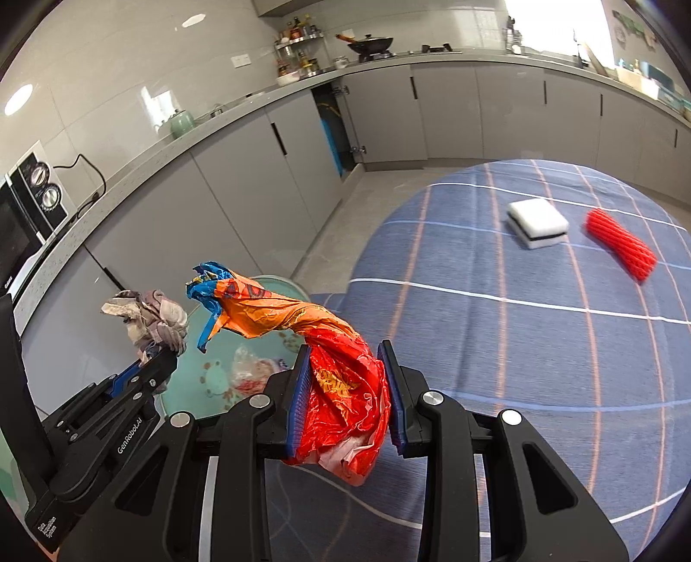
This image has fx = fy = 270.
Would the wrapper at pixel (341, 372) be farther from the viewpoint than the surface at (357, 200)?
Nope
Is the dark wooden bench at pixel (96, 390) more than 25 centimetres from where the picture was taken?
No dark wooden bench visible
